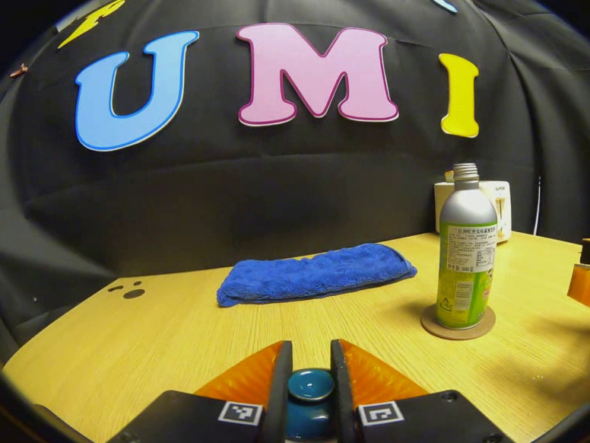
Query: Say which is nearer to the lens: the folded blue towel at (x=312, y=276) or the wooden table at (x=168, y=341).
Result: wooden table
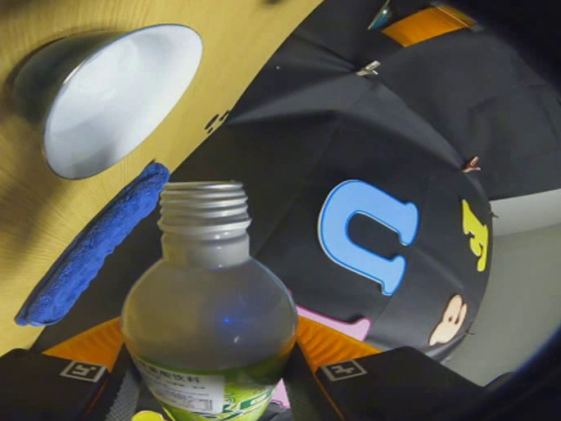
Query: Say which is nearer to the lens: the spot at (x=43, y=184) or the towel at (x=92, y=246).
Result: spot at (x=43, y=184)
